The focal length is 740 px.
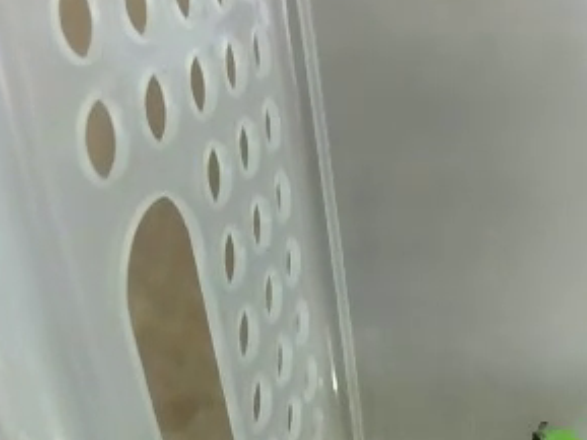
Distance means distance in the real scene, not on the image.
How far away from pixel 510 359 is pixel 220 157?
72 millimetres

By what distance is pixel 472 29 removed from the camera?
11.9 centimetres

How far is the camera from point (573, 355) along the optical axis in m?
0.14

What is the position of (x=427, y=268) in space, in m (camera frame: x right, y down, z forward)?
(0.025, 0.009, 0.137)

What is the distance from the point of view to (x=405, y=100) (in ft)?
0.41

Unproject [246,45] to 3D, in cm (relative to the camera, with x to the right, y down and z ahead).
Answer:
(-0.8, -2.9, 11.9)

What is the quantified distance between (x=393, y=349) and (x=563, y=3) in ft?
0.24

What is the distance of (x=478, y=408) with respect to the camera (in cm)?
14.6

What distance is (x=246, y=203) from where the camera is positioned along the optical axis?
0.12 m

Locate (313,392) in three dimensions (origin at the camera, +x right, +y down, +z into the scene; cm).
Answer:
(0.4, 3.4, 14.3)

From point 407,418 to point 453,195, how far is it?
5.0 centimetres

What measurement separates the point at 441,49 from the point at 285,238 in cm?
4.3

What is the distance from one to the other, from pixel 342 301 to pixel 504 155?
0.04 m

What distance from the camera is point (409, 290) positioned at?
13.9cm

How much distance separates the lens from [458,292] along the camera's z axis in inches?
5.43

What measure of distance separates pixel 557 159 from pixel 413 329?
0.04 meters

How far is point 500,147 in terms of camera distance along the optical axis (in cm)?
12.6

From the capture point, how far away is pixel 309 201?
0.441 feet
